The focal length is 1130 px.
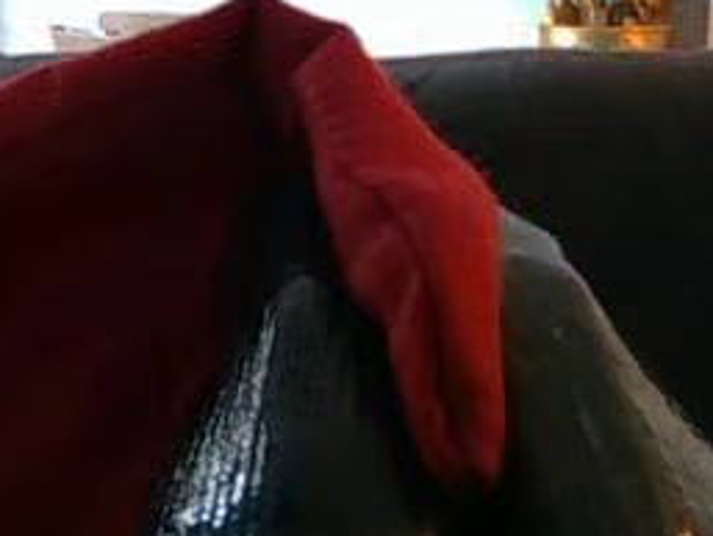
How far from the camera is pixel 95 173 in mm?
89

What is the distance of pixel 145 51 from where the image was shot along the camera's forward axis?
0.088 m

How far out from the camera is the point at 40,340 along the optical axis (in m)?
0.091

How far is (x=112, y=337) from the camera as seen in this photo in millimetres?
92

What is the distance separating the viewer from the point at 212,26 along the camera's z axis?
0.089 metres

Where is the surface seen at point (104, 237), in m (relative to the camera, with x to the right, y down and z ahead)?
(-0.021, -0.002, 0.090)

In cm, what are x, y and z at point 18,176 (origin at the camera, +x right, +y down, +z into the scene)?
(-2.7, -0.7, 8.7)

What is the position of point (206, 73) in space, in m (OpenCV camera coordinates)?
(-0.012, -0.016, 0.089)

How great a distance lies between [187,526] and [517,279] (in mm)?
24

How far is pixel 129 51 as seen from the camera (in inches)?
3.45

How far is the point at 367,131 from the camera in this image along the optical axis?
7.3cm

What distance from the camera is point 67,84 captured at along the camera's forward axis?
87 mm

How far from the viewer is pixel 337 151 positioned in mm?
72
